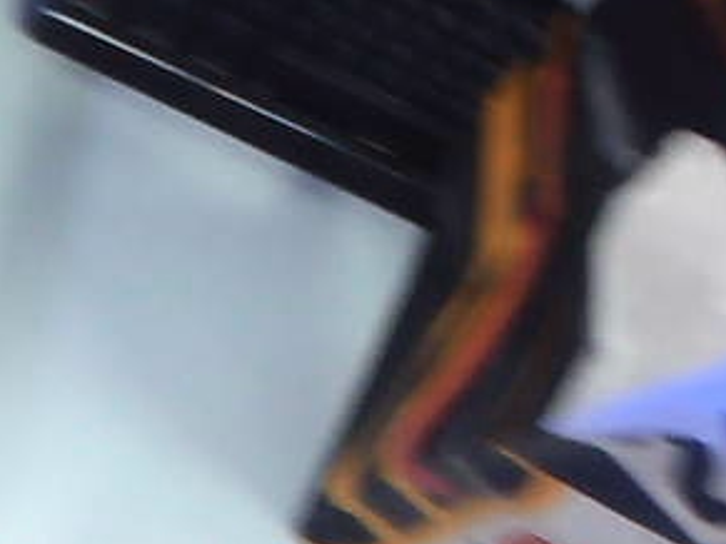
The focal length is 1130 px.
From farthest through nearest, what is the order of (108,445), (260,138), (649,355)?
(260,138), (108,445), (649,355)

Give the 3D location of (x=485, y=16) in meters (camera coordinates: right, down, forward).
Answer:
(0.057, -0.118, 0.520)

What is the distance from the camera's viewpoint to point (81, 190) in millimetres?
340

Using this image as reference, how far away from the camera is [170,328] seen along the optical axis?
0.325 m

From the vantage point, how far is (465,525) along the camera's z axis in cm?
26.8

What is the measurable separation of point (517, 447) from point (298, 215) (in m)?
0.182

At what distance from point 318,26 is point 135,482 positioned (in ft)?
0.694

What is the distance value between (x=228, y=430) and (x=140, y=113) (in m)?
0.128

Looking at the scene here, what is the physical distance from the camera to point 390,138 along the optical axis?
42.8cm

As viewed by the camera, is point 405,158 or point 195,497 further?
point 405,158

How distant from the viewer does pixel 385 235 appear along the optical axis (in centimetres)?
43.0

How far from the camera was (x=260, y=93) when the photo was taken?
403 mm

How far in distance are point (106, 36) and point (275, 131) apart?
71 mm

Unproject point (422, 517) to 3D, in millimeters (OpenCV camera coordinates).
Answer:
(14, 57, 271)

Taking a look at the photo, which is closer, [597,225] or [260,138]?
[597,225]

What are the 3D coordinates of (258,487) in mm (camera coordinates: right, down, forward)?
(-28, 57, 306)

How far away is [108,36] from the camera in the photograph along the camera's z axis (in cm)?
37.4

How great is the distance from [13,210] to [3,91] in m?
0.052

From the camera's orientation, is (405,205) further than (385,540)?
Yes

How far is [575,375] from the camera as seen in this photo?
9.06 inches

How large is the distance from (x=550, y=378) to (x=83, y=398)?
0.401 ft

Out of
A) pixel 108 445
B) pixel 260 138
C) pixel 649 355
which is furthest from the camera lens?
pixel 260 138

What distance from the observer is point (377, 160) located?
1.394 feet
